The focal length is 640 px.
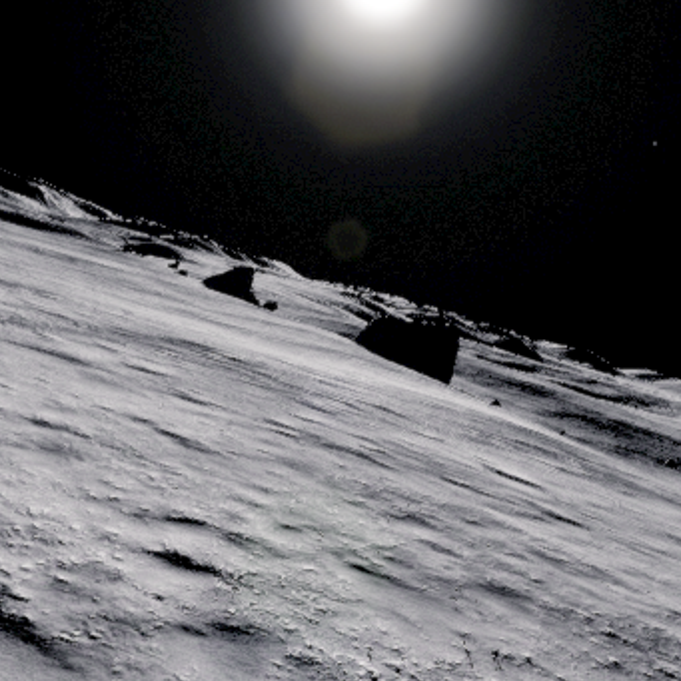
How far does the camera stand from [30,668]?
4.17 m

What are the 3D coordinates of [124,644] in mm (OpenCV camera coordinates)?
(-1557, 2184, 4708)

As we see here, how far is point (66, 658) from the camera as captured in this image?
4372 millimetres

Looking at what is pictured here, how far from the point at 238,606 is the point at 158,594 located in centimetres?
70

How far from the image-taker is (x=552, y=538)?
38.4ft

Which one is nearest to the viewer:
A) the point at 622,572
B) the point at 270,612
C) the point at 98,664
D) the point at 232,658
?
the point at 98,664

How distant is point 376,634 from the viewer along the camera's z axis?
6.05 metres

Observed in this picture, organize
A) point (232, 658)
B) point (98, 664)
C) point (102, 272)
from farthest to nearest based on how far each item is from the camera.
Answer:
point (102, 272)
point (232, 658)
point (98, 664)

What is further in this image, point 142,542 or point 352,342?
point 352,342

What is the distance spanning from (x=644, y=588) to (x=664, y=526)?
26.8ft

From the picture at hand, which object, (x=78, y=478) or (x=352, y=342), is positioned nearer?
(x=78, y=478)

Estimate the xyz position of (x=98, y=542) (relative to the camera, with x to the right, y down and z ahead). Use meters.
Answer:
(-2.28, 1.90, 6.12)

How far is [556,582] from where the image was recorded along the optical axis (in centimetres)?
920

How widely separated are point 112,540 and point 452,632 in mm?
3493

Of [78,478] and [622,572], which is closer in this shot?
[78,478]

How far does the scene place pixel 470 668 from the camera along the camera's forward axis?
19.7 ft

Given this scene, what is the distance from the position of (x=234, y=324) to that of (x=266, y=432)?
37.4m

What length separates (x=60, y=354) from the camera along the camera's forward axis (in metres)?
14.9

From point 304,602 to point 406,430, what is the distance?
1264 centimetres

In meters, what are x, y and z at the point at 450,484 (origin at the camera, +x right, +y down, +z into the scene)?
(2.27, 2.98, 13.42)

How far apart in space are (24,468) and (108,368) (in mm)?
7633

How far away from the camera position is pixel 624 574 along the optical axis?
10900 millimetres

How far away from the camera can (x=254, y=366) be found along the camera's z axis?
23.5 meters
